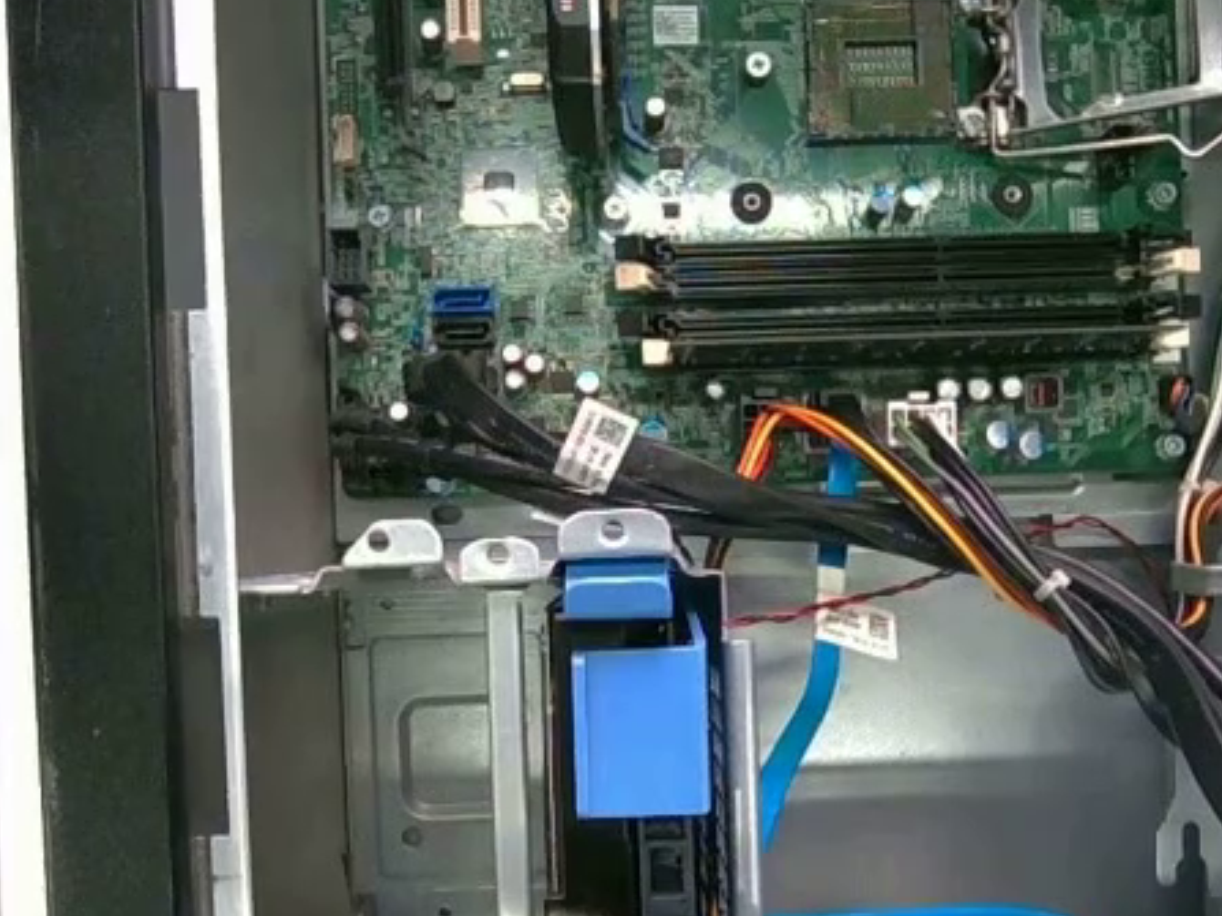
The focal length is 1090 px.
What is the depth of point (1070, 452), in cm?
31.3
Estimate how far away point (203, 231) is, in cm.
15.7
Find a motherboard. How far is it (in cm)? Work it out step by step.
Location: (665, 165)
Opposite edges: (329, 184), (1182, 184)
Span in the image = 1182 - 329 = 853 px
Real span ~ 24.6 cm
Depth = focal length * real span / span in the image = 1090 * 24.6 / 853 = 31.4 cm
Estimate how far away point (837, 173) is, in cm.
31.1
